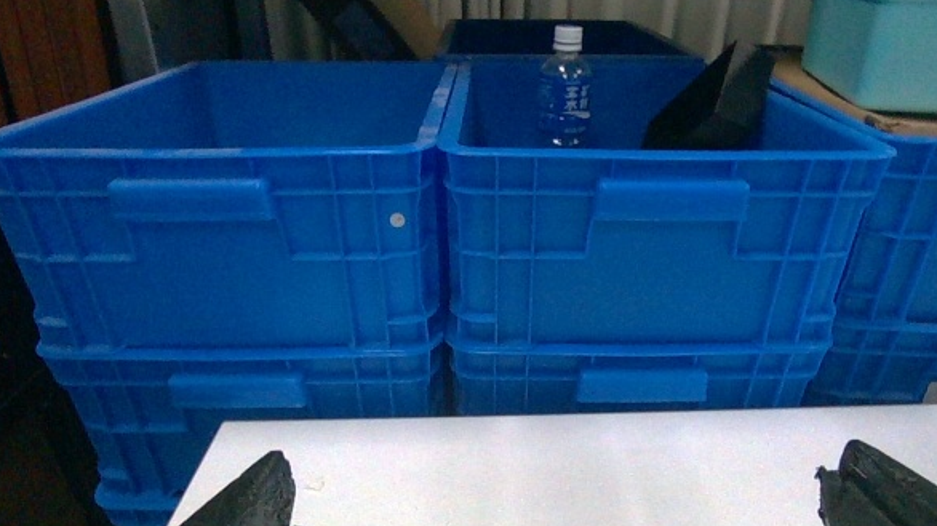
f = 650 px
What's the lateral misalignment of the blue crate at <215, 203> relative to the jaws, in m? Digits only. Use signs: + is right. -0.197
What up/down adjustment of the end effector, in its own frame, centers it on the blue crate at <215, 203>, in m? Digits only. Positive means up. -0.073
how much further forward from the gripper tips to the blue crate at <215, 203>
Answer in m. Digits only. 0.330
